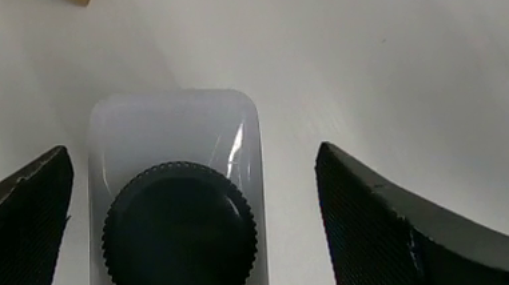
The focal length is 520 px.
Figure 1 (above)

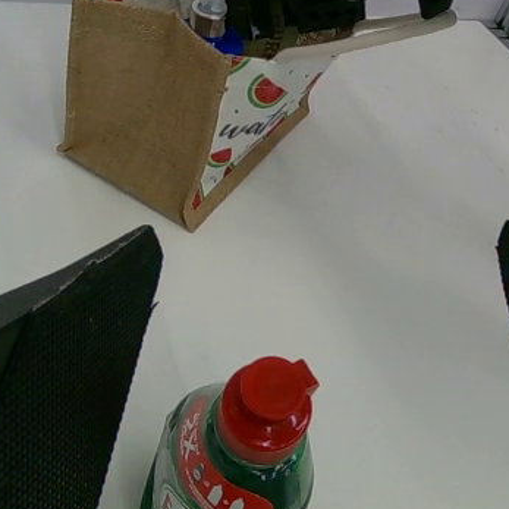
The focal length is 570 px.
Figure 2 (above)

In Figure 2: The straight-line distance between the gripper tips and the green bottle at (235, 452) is 0.084 metres.
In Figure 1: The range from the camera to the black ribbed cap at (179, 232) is 0.117 metres.
